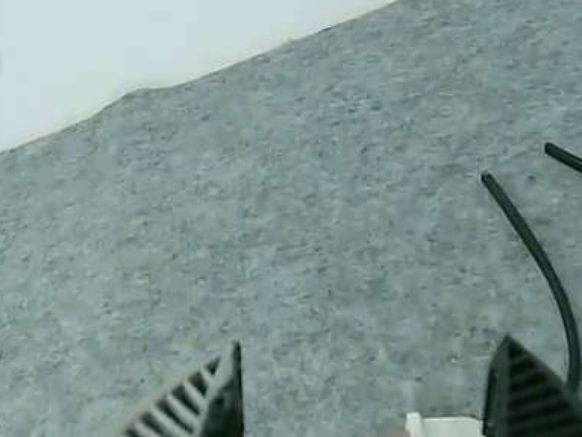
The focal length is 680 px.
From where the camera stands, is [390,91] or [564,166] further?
[390,91]

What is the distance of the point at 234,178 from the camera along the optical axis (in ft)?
1.18

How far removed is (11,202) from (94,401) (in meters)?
0.18

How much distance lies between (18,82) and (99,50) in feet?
0.18

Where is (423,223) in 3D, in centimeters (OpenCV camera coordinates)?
(5.6, 0.2, 28.6)

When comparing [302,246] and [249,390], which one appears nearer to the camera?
[249,390]

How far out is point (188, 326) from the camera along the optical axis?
291 mm

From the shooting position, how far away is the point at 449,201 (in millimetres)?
292

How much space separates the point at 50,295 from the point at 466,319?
0.20m

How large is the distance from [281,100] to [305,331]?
0.17 m

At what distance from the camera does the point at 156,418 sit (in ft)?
0.34

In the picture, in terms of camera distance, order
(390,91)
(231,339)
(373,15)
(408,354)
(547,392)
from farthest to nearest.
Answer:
(373,15) → (390,91) → (231,339) → (408,354) → (547,392)

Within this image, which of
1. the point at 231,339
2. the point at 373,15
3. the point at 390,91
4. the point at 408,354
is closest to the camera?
the point at 408,354

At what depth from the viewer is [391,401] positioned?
0.756ft

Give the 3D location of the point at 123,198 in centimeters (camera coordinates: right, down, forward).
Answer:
(-9.2, -1.1, 37.9)

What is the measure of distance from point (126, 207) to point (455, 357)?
207mm

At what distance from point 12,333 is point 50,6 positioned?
0.664 feet

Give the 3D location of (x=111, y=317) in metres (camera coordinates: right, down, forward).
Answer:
(-0.081, 0.045, 0.311)

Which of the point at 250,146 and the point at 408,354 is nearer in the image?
the point at 408,354

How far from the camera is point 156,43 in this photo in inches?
17.36

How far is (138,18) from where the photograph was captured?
0.43m

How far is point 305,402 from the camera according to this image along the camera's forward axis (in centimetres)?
24.2

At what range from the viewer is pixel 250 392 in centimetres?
25.4
